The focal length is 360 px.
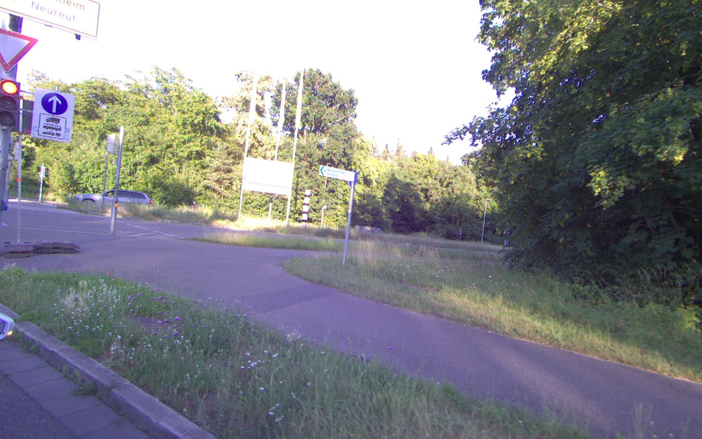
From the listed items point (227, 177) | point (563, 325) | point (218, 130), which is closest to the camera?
point (563, 325)

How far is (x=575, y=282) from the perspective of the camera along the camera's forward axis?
9252 millimetres

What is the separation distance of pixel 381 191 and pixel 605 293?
5545 cm

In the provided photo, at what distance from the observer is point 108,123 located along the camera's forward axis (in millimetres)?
44494

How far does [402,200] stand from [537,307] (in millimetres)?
67552

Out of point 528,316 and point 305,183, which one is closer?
point 528,316

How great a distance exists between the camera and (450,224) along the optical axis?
69155 millimetres

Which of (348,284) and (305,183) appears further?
(305,183)

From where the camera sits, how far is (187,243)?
41.6 feet

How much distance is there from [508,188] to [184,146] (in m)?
48.8

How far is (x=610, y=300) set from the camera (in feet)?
25.5

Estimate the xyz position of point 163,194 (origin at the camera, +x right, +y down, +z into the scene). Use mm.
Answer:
(-21236, -3770, 40588)

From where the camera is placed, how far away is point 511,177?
29.0ft

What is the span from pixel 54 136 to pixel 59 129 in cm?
14

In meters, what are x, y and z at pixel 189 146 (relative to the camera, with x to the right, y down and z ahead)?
(-21.63, -10.62, 47.85)

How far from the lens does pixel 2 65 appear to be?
6.52 metres

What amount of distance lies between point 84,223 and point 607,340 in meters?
17.9

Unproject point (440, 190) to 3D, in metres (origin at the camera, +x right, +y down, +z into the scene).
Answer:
(16.10, -6.77, 65.89)

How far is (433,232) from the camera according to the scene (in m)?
64.0

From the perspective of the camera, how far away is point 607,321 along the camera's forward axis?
19.8ft

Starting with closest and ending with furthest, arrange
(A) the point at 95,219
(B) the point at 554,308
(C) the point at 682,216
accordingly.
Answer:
1. (B) the point at 554,308
2. (C) the point at 682,216
3. (A) the point at 95,219

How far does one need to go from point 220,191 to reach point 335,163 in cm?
1577

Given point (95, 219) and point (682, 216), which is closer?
point (682, 216)
